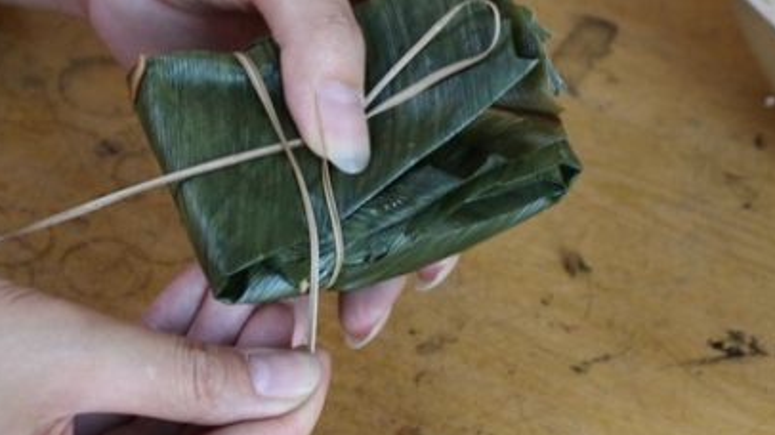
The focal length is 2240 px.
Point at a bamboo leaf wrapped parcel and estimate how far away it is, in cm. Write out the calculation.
Pixel: (413, 142)
Edges: (176, 203), (558, 84)
Span in pixels = √((558 - 176)² + (203 - 84)²) = 400 px
Actual span ≈ 11.0 cm
Depth = focal length × actual span / span in pixels = 2240 × 11.0 / 400 = 61.6 cm
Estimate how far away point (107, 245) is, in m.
0.693
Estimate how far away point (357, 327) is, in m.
0.656
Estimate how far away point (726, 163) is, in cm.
74.5
